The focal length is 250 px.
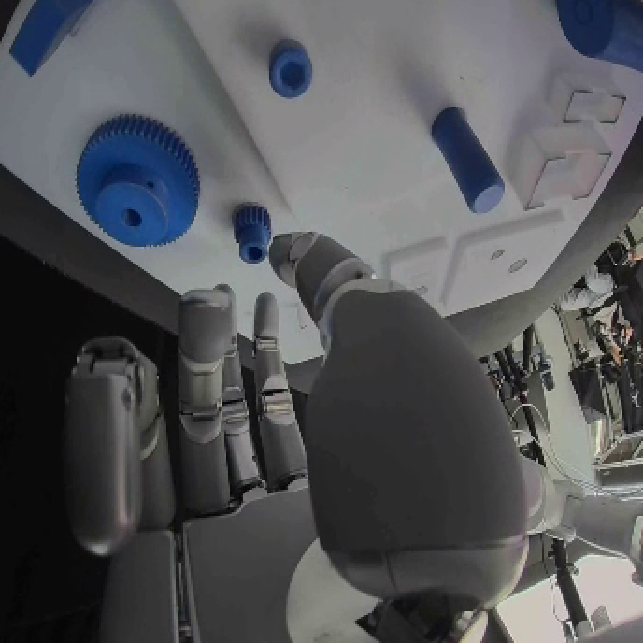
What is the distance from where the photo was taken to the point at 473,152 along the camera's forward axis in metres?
0.079

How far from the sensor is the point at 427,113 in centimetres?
8.8

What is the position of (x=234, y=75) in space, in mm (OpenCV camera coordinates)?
(-28, -66, 66)

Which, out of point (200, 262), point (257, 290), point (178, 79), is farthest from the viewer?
point (257, 290)

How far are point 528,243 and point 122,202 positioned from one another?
0.297 m

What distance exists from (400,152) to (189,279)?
0.151 metres

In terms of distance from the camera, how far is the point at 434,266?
205mm

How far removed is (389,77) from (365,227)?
82 millimetres

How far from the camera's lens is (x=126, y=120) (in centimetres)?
7.2

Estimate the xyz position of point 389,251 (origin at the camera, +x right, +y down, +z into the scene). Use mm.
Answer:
(52, -43, 186)

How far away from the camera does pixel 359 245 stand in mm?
173

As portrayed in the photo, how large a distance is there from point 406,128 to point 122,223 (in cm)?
13.0

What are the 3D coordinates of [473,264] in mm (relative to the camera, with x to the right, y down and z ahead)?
(140, -44, 207)

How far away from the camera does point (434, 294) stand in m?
0.253

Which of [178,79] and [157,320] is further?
[157,320]

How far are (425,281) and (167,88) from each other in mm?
220

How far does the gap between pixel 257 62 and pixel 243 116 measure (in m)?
0.018

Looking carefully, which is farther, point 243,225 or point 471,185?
point 243,225

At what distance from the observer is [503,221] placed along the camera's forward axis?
17.2cm

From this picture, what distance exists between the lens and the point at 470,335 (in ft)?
1.458

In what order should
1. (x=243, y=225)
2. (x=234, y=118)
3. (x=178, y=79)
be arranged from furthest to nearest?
(x=243, y=225) → (x=234, y=118) → (x=178, y=79)

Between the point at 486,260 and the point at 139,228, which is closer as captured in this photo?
the point at 139,228

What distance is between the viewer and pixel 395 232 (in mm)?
168
